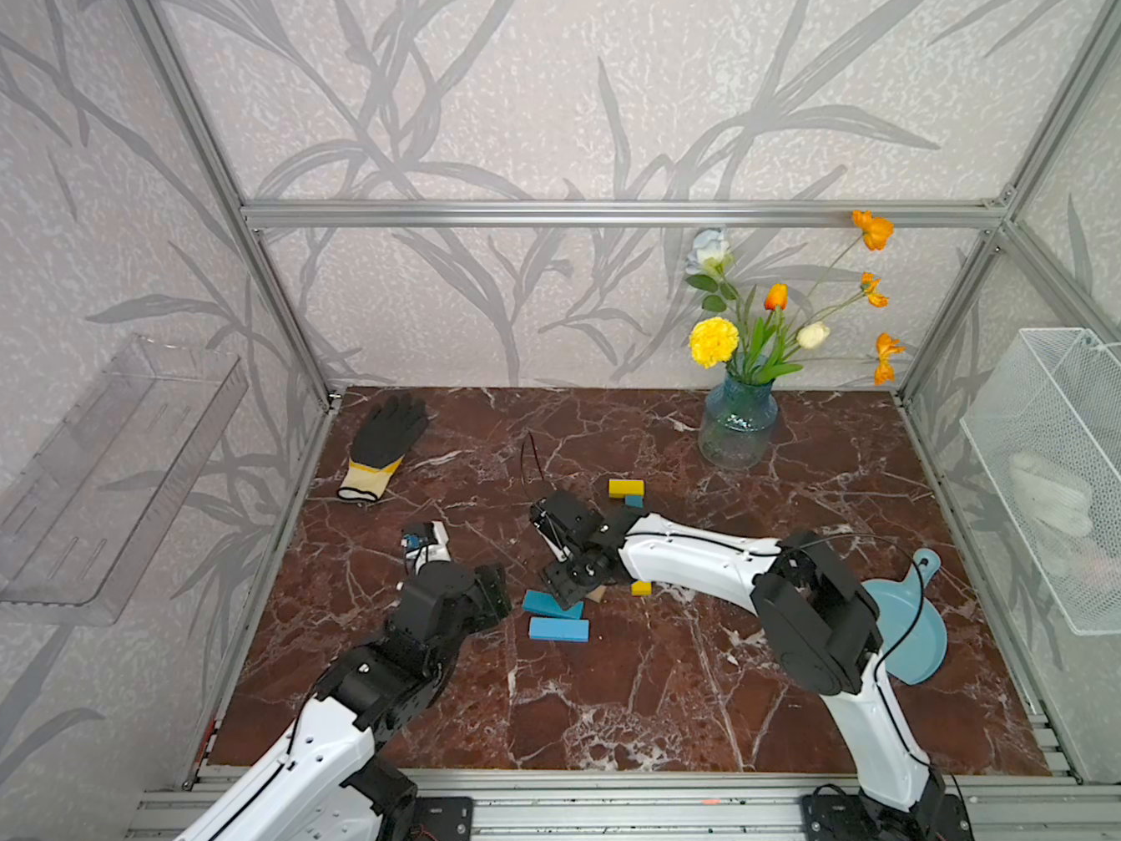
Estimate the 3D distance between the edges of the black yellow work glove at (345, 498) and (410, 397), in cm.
24.4
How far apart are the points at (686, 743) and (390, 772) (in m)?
0.378
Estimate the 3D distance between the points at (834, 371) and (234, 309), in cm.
109.9
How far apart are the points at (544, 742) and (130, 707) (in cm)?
52.0
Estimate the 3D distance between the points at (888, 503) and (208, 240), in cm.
117.0
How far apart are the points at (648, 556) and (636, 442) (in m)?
0.520
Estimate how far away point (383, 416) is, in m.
1.172
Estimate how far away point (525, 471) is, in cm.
111.6
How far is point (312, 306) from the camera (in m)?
1.117
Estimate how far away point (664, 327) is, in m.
1.168
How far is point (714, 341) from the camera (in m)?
0.898
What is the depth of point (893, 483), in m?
1.101
